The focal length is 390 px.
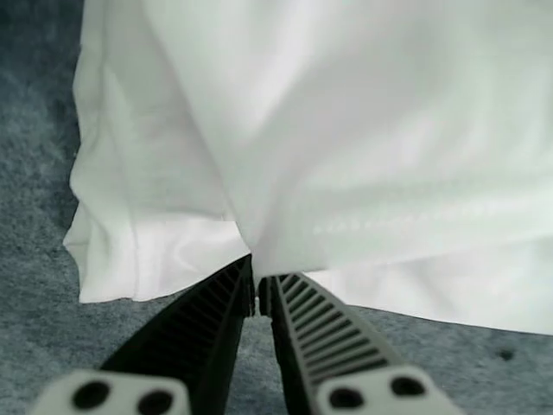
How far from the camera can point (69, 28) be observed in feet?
0.393

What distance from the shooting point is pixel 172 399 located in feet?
0.250

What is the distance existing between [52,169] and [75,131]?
0.064ft

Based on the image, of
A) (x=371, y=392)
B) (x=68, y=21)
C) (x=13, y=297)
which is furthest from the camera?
(x=13, y=297)

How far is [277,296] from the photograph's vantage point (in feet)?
0.374

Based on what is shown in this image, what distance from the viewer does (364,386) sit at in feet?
0.261

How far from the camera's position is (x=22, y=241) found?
16.6cm

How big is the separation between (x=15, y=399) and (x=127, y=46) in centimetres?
23.1

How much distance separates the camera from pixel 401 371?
3.31 inches

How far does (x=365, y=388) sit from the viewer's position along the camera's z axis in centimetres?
7.9

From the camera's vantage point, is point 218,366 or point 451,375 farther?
point 451,375

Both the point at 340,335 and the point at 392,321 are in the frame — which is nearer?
the point at 340,335

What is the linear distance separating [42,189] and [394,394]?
0.141 meters

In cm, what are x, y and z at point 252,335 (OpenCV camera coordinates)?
(-0.8, 6.6, 19.9)

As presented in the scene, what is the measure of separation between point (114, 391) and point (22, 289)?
0.446 ft

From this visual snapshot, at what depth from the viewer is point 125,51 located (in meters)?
0.126

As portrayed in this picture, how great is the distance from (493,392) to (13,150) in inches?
10.48

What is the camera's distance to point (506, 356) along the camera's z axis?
20.3 centimetres

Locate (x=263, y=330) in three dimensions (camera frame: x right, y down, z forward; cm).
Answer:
(-0.3, 6.3, 19.6)

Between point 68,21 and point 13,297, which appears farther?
point 13,297

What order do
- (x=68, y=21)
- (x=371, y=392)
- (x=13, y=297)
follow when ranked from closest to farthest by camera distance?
1. (x=371, y=392)
2. (x=68, y=21)
3. (x=13, y=297)

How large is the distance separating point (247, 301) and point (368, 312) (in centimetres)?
8.3

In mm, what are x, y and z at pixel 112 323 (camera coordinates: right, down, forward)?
(-78, 59, 196)
